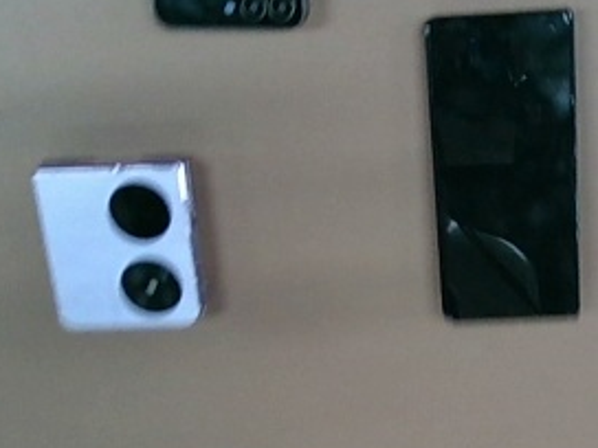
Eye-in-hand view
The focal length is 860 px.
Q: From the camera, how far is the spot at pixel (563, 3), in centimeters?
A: 39.3
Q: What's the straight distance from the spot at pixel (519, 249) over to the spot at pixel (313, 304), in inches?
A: 4.5
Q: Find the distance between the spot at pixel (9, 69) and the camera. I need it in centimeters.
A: 45.0
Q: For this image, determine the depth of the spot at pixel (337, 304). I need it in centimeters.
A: 45.7
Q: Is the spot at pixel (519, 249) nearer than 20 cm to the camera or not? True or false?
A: false
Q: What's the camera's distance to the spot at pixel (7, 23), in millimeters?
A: 443
